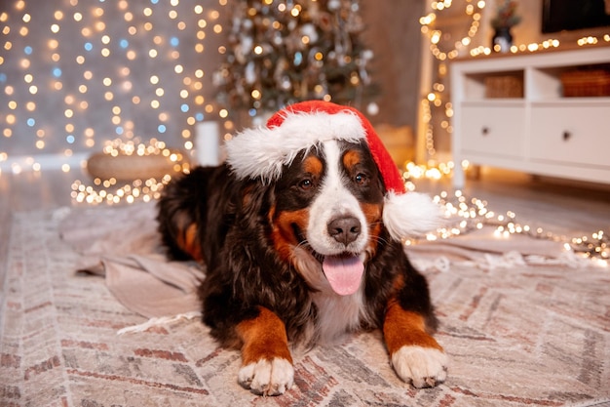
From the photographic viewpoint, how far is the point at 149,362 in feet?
5.74

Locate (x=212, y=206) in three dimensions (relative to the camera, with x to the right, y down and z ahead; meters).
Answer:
(-0.38, 0.01, 2.36)

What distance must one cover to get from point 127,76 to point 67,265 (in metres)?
4.42

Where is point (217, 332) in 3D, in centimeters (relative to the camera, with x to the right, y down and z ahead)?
(-28, 41, 181)

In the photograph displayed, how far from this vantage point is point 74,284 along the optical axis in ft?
8.39

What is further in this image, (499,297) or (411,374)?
(499,297)

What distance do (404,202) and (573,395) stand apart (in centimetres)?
71

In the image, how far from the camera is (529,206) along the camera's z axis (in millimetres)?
4027

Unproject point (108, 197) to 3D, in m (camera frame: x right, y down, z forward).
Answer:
(-1.66, -0.05, 4.79)

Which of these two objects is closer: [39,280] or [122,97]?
[39,280]

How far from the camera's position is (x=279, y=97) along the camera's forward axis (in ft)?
18.4

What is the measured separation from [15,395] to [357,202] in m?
1.08

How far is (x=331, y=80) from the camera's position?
5.66 meters

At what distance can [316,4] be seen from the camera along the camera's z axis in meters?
5.40

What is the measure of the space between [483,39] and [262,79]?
2.17m

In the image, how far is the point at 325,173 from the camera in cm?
170

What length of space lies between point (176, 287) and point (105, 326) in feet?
1.42

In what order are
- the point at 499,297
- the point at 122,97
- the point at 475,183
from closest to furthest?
the point at 499,297 < the point at 475,183 < the point at 122,97

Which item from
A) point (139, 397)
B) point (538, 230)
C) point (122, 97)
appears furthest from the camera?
point (122, 97)

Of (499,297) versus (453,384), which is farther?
(499,297)

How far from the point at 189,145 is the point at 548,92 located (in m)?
4.40

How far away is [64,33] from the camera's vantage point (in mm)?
6496

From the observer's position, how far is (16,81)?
6.44m
